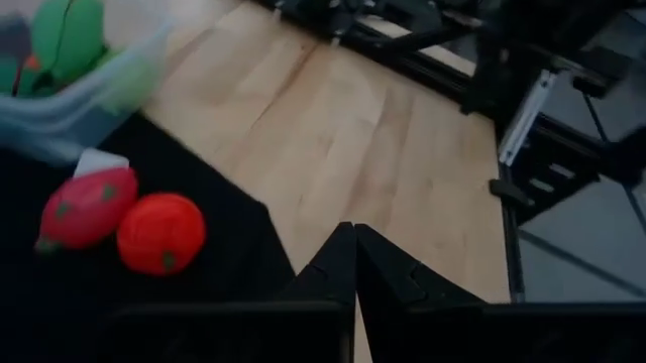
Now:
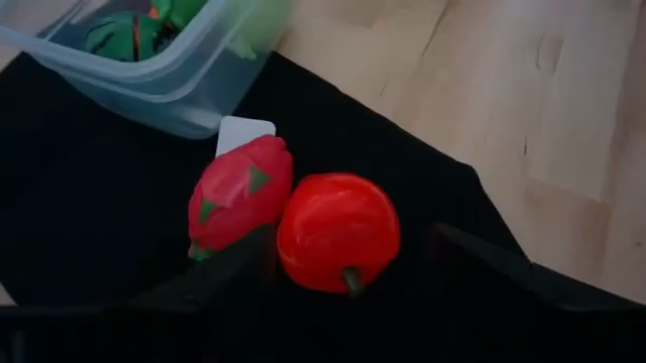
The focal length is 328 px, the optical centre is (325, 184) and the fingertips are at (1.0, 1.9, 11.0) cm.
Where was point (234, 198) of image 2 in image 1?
[86, 204]
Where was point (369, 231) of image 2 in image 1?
[183, 230]
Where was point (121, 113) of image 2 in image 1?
out of view
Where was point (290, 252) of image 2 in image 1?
[125, 240]
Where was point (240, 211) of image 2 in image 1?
[90, 214]
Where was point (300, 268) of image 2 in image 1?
[131, 252]
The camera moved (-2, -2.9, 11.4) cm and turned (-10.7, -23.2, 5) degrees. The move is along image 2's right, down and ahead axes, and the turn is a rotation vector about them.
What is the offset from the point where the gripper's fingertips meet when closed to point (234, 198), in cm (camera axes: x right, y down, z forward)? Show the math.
Match in image 1: (86, 204)
Lens distortion: small
Corrected for the turn = (86, 204) rotated by (10.7, 23.2, -5) degrees = (250, 156)
Parallax in y = 156 − 198 = -42 px
Pixels from centre = 156 − 184 = -28 px
Depth = (focal length × move down − pixels from centre × move ahead) / parallax = (328 × (-2.9) − (-28) × 11.4) / (-42) = (-951.2 − (-319.2)) / (-42) = -632 / (-42) = 15.0 cm
Right of the camera = (x − centre x) × depth / focal length = (234 − 325) × 15.0 / 328 = -4.2 cm
Down from the camera = (y − centre y) × depth / focal length = (198 − 184) × 15.0 / 328 = 0.6 cm
Offset = (right, down, depth) − fingertips = (-4.2, 0.6, 15.0) − (1.0, 1.9, 11.0) = (-5.2, -1.3, 4.0) cm
Would the fingertips close on that exact spot? no
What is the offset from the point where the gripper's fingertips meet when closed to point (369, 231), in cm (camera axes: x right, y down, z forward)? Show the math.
Match in image 1: (183, 230)
Lens distortion: small
Corrected for the turn = (183, 230) rotated by (10.7, 23.2, -5) degrees = (326, 172)
Parallax in y = 172 − 231 = -59 px
Pixels from centre = 172 − 184 = -12 px
Depth = (focal length × move down − pixels from centre × move ahead) / parallax = (328 × (-2.9) − (-12) × 11.4) / (-59) = (-951.2 − (-136.8)) / (-59) = -814.4 / (-59) = 13.8 cm
Right of the camera = (x − centre x) × depth / focal length = (369 − 325) × 13.8 / 328 = 1.9 cm
Down from the camera = (y − centre y) × depth / focal length = (231 − 184) × 13.8 / 328 = 2.0 cm
Offset = (right, down, depth) − fingertips = (1.9, 2.0, 13.8) − (1.0, 1.9, 11.0) = (0.9, 0.1, 2.8) cm
Would the fingertips close on that exact spot? no
